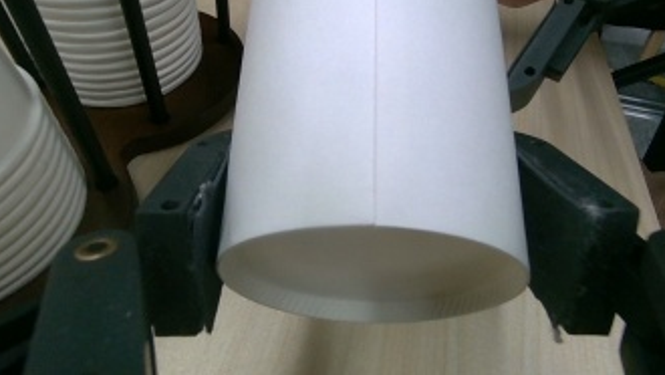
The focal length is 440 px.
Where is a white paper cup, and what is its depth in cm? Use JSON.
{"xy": [373, 232], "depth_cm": 5.8}
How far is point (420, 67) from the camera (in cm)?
6.7
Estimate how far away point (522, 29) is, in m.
0.289
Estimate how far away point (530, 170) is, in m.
0.076
